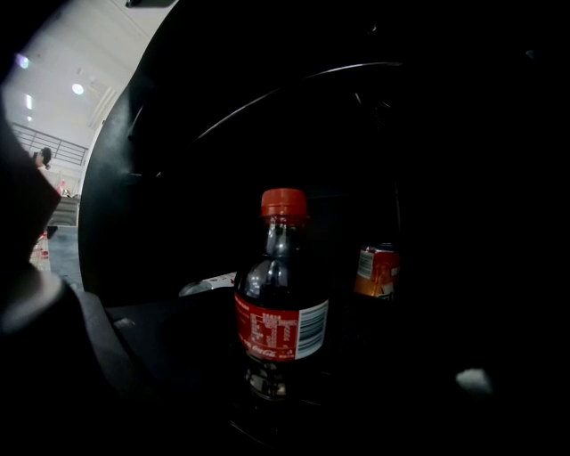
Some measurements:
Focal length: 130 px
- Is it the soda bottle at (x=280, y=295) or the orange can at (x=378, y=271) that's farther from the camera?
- The orange can, by depth.
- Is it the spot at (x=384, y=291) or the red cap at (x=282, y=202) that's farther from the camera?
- The spot at (x=384, y=291), by depth.
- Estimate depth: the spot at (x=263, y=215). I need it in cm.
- About 7.8cm from the camera.
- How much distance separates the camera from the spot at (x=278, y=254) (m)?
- That's 0.071m.
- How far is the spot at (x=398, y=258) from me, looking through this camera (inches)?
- About 5.7in from the camera.
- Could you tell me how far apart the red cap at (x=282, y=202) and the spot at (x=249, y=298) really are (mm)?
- Best guess: 54mm.
